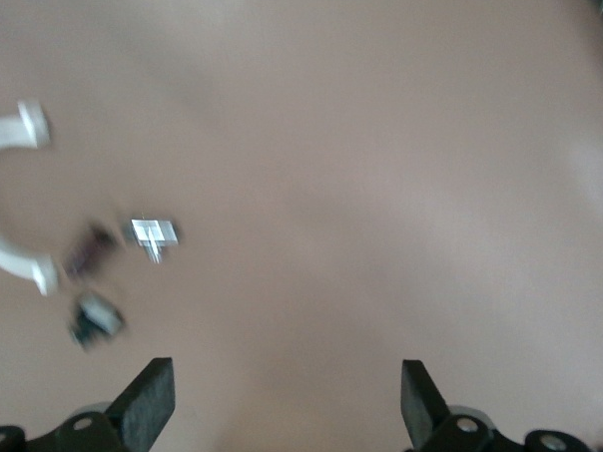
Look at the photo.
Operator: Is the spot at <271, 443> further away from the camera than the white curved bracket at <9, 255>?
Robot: yes
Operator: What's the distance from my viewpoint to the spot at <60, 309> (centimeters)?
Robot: 48.4 centimeters
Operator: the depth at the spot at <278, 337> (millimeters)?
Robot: 500 millimeters
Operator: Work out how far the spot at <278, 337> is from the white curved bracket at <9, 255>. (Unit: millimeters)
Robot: 331 millimeters
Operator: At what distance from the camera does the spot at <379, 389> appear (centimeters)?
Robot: 52.7 centimeters
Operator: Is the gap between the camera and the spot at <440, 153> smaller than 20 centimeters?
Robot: no
